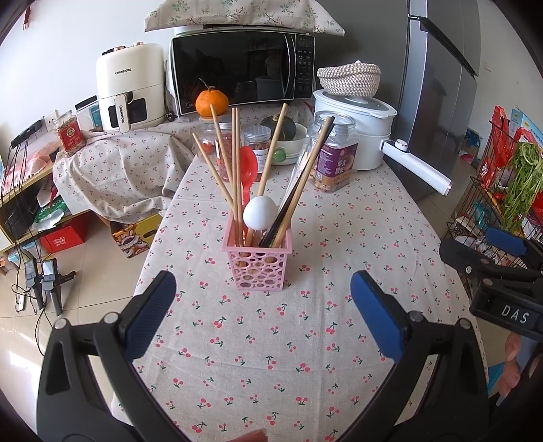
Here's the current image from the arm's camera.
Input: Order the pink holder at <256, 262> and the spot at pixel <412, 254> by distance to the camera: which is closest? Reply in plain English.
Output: Between the pink holder at <256, 262> and the spot at pixel <412, 254>, the lens is nearest to the pink holder at <256, 262>.
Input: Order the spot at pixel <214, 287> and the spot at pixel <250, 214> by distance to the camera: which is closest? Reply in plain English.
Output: Between the spot at pixel <214, 287> and the spot at pixel <250, 214>, the lens is nearest to the spot at pixel <250, 214>.
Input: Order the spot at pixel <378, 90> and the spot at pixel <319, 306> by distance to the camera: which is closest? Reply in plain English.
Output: Between the spot at pixel <378, 90> and the spot at pixel <319, 306>, the lens is nearest to the spot at pixel <319, 306>.
